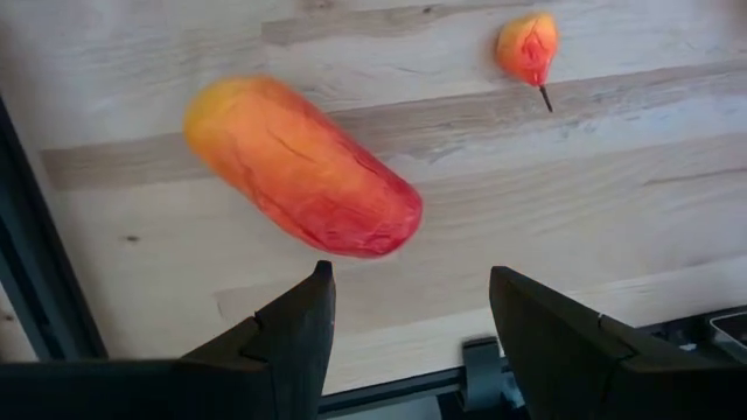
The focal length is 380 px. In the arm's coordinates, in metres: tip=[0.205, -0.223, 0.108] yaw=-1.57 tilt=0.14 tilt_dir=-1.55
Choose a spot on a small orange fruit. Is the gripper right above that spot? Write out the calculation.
Small orange fruit: pixel (528, 47)
Going straight down, the gripper lands at: (381, 213)
Error right in the picture ~ 0.078 m
Error up in the picture ~ 0.069 m
Picture right, in the arm's axes = (cos(yaw), sin(yaw)) = (cos(-1.57), sin(-1.57)) = (0.001, -1.000)
Picture up, in the arm's axes = (-sin(yaw), cos(yaw)) = (1.000, 0.001)
Move = error right * picture right + error up * picture up = 0.078 * (0.001, -1.000) + 0.069 * (1.000, 0.001) = (0.069, -0.078) m
New position = tip + move = (0.205, -0.223) + (0.069, -0.078) = (0.274, -0.301) m
Distance to move = sqrt(0.069**2 + (-0.078)**2) = 0.104 m
Lined up (within 0.02 m)? 0.104 >= 0.02, so no
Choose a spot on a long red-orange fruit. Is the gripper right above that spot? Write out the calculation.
Long red-orange fruit: pixel (302, 166)
Going straight down, the gripper lands at: (381, 213)
Error right in the picture ~ -0.032 m
Error up in the picture ~ 0.022 m
Picture right, in the arm's axes = (cos(yaw), sin(yaw)) = (cos(-1.57), sin(-1.57)) = (0.001, -1.000)
Picture up, in the arm's axes = (-sin(yaw), cos(yaw)) = (1.000, 0.001)
Move = error right * picture right + error up * picture up = -0.032 * (0.001, -1.000) + 0.022 * (1.000, 0.001) = (0.022, 0.032) m
New position = tip + move = (0.205, -0.223) + (0.022, 0.032) = (0.227, -0.191) m
Distance to move = sqrt(0.022**2 + 0.032**2) = 0.039 m
Lined up (within 0.02 m)? 0.039 >= 0.02, so no
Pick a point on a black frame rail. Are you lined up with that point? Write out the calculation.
Black frame rail: pixel (34, 291)
Going straight down, the gripper lands at: (381, 213)
Error right in the picture ~ -0.168 m
Error up in the picture ~ -0.041 m
Picture right, in the arm's axes = (cos(yaw), sin(yaw)) = (cos(-1.57), sin(-1.57)) = (0.001, -1.000)
Picture up, in the arm's axes = (-sin(yaw), cos(yaw)) = (1.000, 0.001)
Move = error right * picture right + error up * picture up = -0.168 * (0.001, -1.000) + (-0.041) * (1.000, 0.001) = (-0.041, 0.168) m
New position = tip + move = (0.205, -0.223) + (-0.041, 0.168) = (0.164, -0.055) m
Distance to move = sqrt((-0.041)**2 + 0.168**2) = 0.173 m
Lined up (within 0.02 m)? 0.173 >= 0.02, so no
